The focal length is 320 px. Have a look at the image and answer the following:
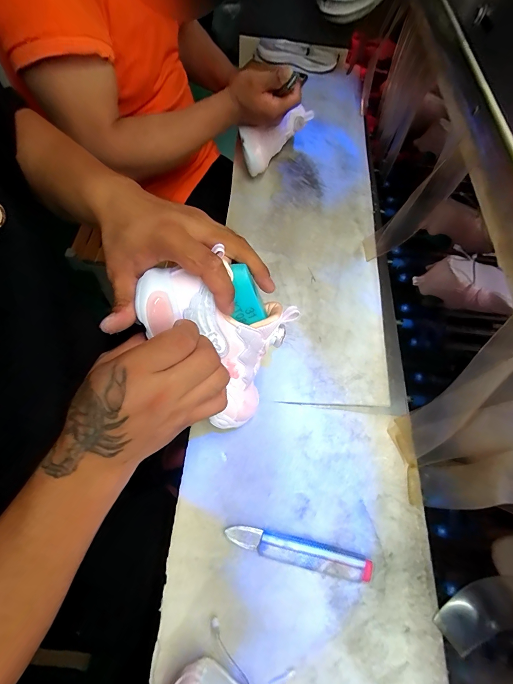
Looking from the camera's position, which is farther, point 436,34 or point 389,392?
point 436,34

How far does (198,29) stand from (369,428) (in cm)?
88.4

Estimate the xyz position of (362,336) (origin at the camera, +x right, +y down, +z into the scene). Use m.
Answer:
(0.164, -0.009, 0.490)

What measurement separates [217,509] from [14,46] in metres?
0.635

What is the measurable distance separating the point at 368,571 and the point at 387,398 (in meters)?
0.209

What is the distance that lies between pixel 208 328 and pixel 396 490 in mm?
313

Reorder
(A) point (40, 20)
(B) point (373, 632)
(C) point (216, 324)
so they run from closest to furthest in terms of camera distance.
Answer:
1. (C) point (216, 324)
2. (B) point (373, 632)
3. (A) point (40, 20)

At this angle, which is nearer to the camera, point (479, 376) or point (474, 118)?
point (479, 376)

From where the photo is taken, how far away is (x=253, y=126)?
21.86 inches

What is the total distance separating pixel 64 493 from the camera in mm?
233

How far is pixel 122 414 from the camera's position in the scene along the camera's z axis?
0.231 metres

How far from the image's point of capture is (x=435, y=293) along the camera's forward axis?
55.9 cm

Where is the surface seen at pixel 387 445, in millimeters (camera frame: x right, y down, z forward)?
(173, 137, 419)

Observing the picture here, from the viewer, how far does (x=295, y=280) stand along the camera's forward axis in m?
0.531

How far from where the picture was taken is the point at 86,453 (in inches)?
9.33

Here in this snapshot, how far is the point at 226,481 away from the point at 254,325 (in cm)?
20.7

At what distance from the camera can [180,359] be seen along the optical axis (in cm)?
23.7

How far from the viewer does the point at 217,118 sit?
1.694ft

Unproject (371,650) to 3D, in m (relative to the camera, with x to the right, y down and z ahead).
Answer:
(0.117, 0.316, 0.324)

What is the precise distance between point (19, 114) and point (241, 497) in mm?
483

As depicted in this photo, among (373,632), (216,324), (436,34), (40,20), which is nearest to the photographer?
(216,324)

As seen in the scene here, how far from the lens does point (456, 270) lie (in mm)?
527

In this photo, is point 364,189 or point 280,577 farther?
point 364,189
